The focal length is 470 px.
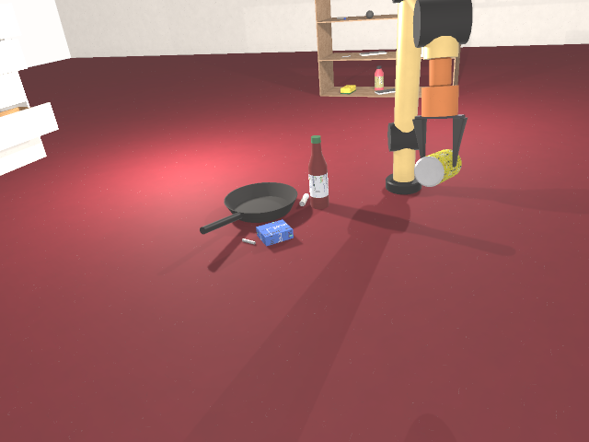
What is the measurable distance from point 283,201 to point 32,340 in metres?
0.830

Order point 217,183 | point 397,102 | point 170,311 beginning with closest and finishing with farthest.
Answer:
point 170,311 < point 397,102 < point 217,183

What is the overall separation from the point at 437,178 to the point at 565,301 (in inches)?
15.16

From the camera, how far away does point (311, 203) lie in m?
1.510

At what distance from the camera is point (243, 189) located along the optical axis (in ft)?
5.249

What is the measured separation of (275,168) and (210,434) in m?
1.225

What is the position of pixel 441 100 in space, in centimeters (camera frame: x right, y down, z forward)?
(30.4, -24.9, 96.6)

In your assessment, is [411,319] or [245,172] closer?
[411,319]

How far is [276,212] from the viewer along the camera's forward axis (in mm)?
1427

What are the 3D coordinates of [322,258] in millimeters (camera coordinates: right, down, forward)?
(74, 99, 1236)

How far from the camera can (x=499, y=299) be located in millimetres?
1026

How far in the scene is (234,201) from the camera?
5.125ft

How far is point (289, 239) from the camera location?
133.9 centimetres

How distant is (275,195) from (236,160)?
447 millimetres

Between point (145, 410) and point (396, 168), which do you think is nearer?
point (145, 410)

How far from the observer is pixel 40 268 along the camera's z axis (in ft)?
4.295

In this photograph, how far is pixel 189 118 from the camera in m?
2.694
